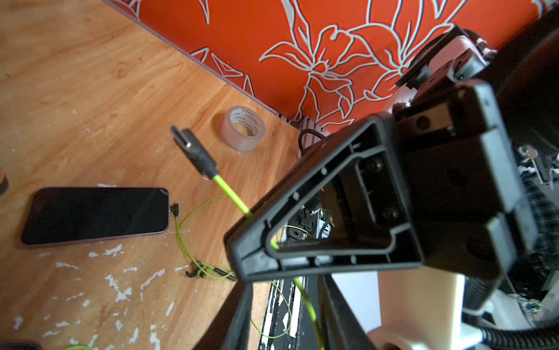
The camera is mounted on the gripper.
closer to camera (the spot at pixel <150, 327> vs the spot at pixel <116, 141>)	The spot at pixel <150, 327>
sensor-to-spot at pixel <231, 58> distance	59.9 cm
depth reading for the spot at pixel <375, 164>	9.5 cm
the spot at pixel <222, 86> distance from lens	54.3 cm
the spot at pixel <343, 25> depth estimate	49.0 cm
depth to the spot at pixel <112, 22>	45.5 cm
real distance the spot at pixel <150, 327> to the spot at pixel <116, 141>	27.2 cm
